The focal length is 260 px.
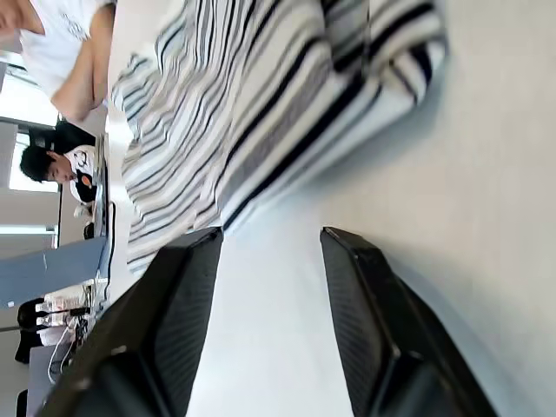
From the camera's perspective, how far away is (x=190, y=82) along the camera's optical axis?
0.687 ft

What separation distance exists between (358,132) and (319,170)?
0.02 m

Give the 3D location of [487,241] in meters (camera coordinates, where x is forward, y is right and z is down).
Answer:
(0.069, 0.054, 0.005)

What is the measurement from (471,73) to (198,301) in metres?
0.10

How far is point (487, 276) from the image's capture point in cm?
6.8

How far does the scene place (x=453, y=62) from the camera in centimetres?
7.3

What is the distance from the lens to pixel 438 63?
0.07 meters

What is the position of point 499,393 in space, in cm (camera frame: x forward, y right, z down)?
(6.6, 5.5, 4.3)

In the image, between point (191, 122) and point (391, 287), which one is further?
point (191, 122)

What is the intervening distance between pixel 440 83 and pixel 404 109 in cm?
1.1

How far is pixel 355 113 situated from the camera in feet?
0.26

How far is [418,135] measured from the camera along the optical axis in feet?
0.26

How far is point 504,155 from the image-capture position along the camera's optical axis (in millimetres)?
67

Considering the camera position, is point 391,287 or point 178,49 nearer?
point 391,287

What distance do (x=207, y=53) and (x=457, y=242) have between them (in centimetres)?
20.1

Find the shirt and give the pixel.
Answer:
[287, 96]

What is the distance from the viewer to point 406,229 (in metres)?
0.08
